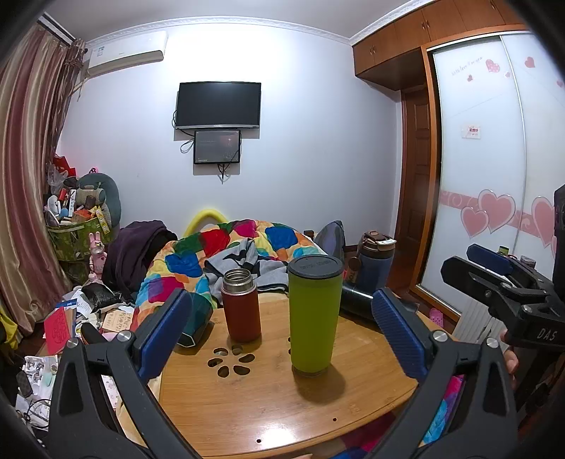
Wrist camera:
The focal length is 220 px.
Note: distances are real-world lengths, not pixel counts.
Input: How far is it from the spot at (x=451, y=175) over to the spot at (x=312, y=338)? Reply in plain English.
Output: As the crow flies, the spot at (x=451, y=175) to the spot at (x=312, y=338) is 5.1 feet.
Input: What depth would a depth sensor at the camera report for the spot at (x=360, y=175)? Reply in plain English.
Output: The camera is separated from the spot at (x=360, y=175) by 7.4 feet.
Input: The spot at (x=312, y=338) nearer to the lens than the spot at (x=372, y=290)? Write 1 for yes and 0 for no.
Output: 1
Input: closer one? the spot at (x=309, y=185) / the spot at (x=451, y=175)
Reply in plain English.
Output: Of the spot at (x=309, y=185) and the spot at (x=451, y=175), nearest the camera position is the spot at (x=451, y=175).
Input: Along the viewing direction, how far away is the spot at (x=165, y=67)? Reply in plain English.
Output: In camera coordinates, the spot at (x=165, y=67) has a depth of 4.5 feet.
